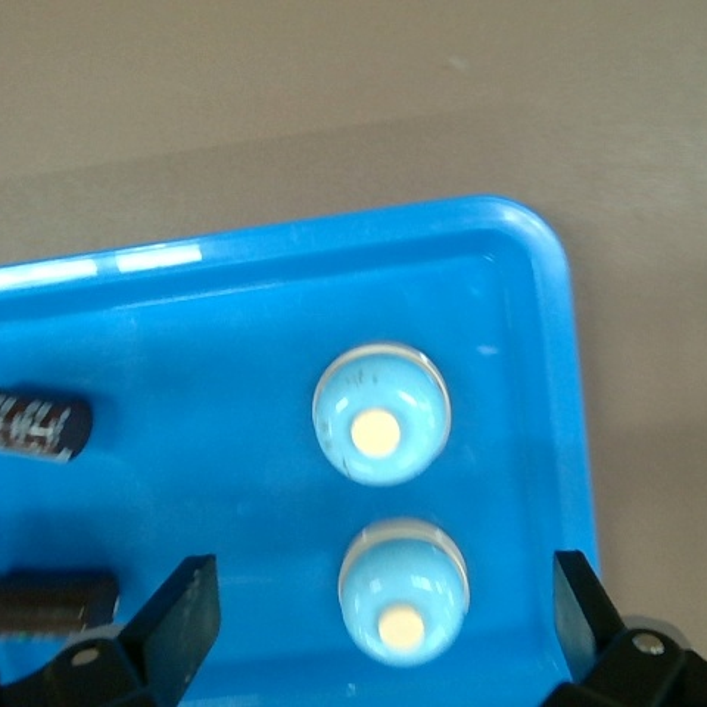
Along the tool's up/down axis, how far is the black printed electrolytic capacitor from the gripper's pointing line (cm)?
up by 1.8 centimeters
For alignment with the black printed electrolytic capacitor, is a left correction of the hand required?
yes
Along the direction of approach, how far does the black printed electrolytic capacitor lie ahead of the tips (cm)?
9.4 centimeters
